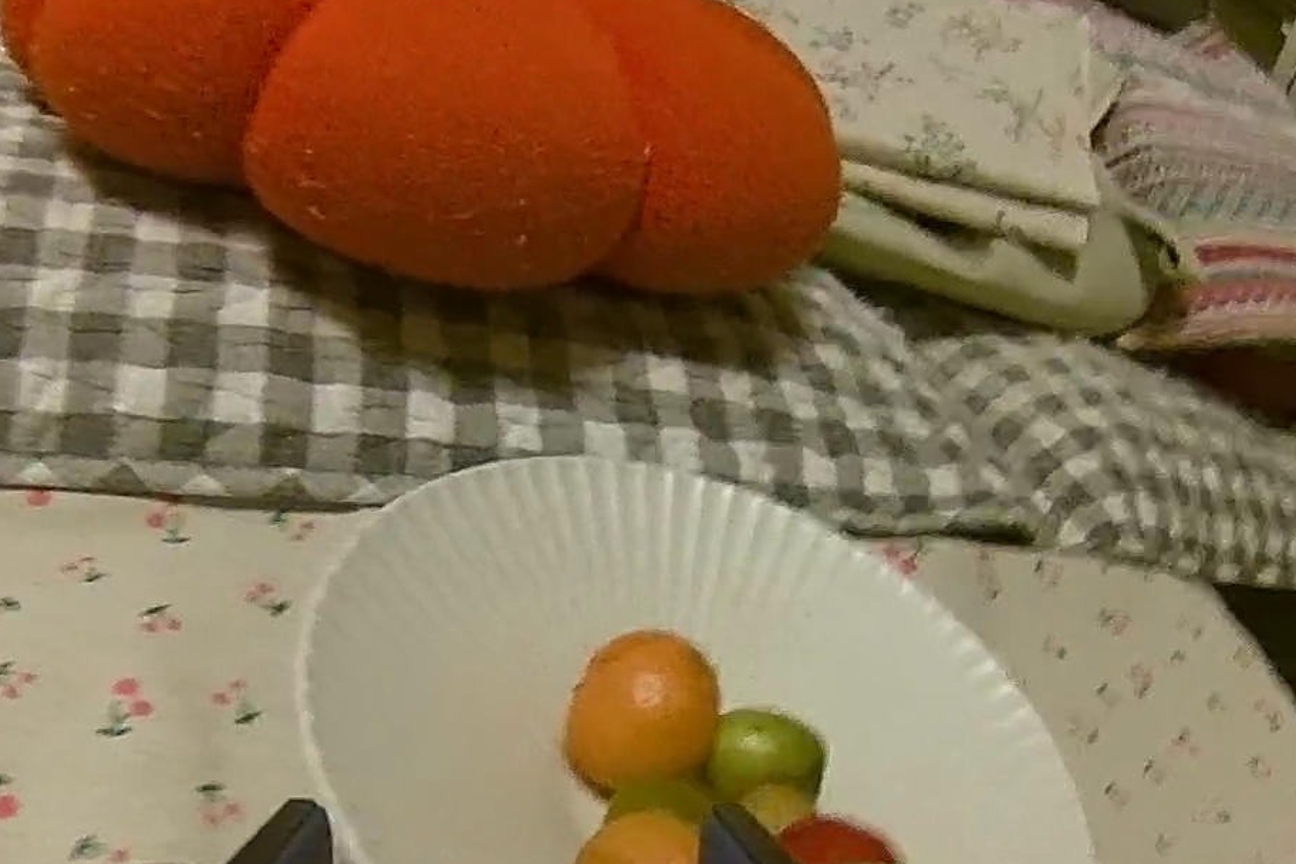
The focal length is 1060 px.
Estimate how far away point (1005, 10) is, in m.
0.584
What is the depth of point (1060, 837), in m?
0.251
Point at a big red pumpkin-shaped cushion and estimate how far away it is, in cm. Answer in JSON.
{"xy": [446, 115], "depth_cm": 29.2}
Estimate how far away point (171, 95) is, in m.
0.292
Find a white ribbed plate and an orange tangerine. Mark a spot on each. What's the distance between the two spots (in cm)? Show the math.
White ribbed plate: pixel (455, 628), depth ≈ 27.0 cm
Orange tangerine: pixel (644, 706), depth ≈ 25.2 cm
Offset in the image plane ≈ 5.0 cm
Depth offset = 27.0 − 25.2 = 1.8 cm
Distance = √(offset in the image plane² + depth offset²) = √(5.0² + 1.8²) = 5.3 cm
